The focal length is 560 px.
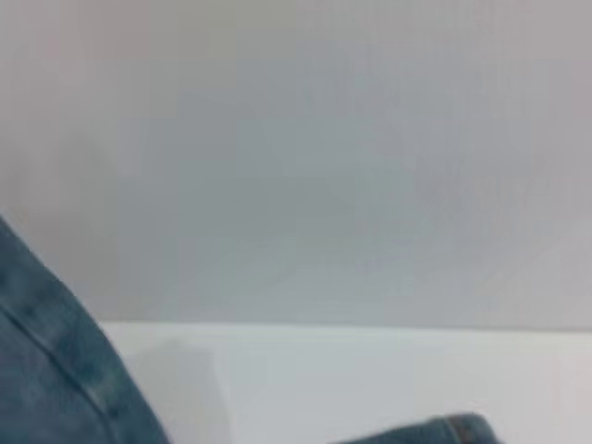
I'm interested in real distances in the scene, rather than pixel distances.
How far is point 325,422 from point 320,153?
13.9 cm

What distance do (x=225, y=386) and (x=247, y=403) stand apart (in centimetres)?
2.3

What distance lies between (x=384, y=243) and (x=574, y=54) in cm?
13.2

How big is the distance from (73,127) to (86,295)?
0.468 feet

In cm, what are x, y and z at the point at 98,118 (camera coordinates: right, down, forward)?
(-11.1, -5.7, 30.6)

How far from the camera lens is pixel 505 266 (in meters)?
0.30

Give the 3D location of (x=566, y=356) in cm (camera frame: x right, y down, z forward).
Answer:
(13.8, 7.0, 29.5)

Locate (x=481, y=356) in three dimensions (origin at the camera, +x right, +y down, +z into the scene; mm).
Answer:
(98, 73, 308)

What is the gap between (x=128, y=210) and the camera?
0.34 meters

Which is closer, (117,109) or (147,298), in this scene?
(117,109)

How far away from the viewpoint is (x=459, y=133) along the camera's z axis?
10.34 inches

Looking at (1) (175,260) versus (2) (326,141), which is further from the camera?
(1) (175,260)

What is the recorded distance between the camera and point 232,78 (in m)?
0.27

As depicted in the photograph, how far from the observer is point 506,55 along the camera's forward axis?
23.7 cm

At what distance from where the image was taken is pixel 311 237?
0.32 meters

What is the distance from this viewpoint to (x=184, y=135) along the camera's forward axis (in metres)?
0.30

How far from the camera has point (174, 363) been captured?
1.180 ft

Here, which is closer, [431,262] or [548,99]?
[548,99]

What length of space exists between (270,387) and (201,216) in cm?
10.7

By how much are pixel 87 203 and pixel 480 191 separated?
231 mm

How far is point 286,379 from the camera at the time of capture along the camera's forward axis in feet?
1.06
